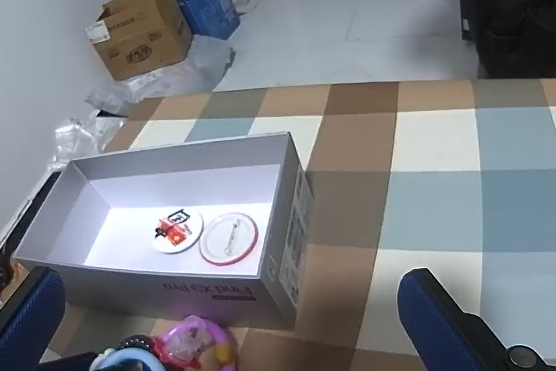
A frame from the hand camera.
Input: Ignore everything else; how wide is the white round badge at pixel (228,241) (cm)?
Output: 4.1 cm
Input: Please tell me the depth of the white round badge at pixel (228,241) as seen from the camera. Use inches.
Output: 10.4 in
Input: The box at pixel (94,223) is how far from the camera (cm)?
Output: 31.6 cm
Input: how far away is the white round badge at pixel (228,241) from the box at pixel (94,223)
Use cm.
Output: 12.3 cm
